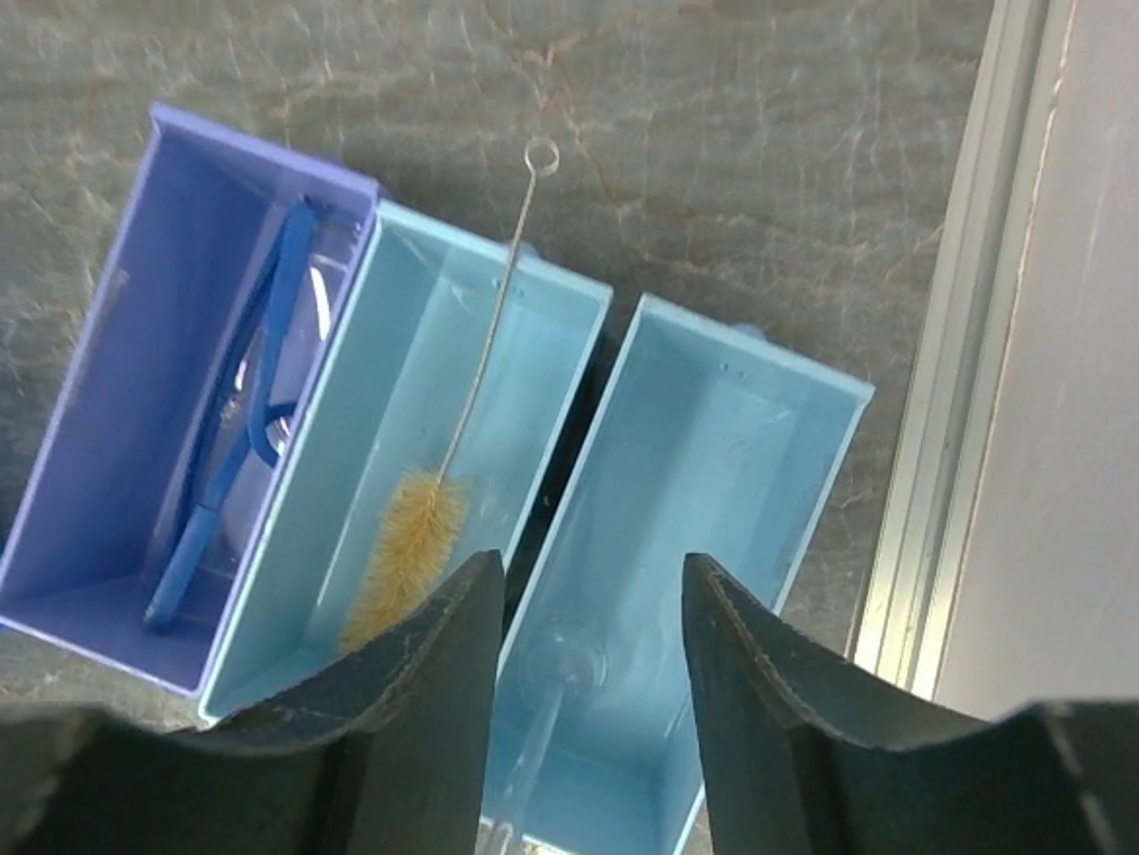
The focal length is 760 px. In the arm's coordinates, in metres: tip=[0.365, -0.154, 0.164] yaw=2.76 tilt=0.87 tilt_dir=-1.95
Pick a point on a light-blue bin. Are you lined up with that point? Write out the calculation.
Light-blue bin: pixel (719, 433)
Spot straight below the gripper: (597, 525)
Error right in the picture ≈ 0.047 m
Error up in the picture ≈ 0.036 m
Picture right, in the arm's axes = (cos(yaw), sin(yaw)) = (cos(2.76), sin(2.76)) = (-0.928, 0.372)
Picture up, in the arm's axes = (-sin(yaw), cos(yaw)) = (-0.372, -0.928)
Move = error right · picture right + error up · picture up = 0.047 · (-0.928, 0.372) + 0.036 · (-0.372, -0.928) = (-0.057, -0.016) m
Target = tip + move = (0.365, -0.154) + (-0.057, -0.016) = (0.308, -0.170) m
Distance to move = √((-0.057)² + (-0.016)²) = 0.059 m
Lined up (within 0.02 m)? 0.059 ≥ 0.02, so no
